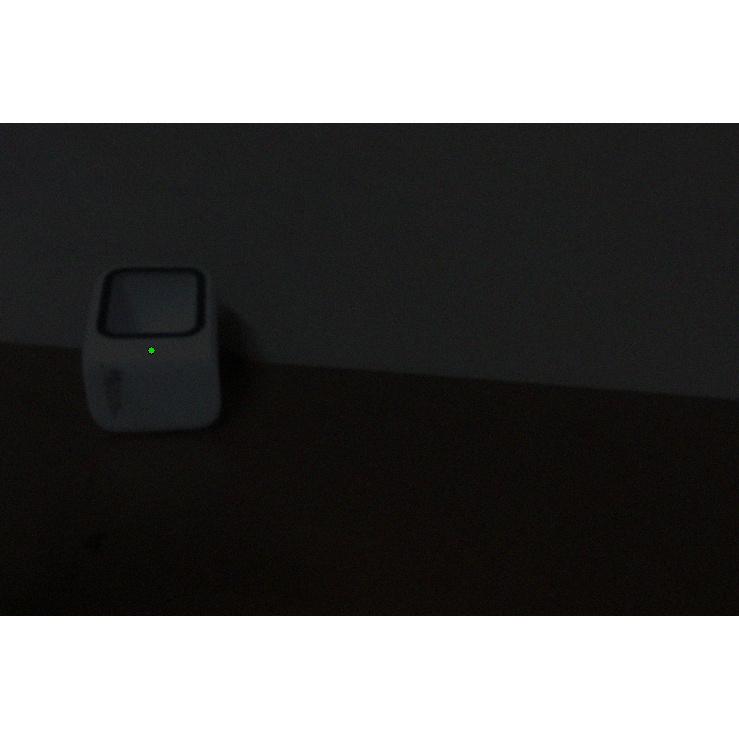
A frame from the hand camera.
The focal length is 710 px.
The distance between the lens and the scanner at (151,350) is 46.3 centimeters.
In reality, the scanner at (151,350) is 8.6 centimeters wide.
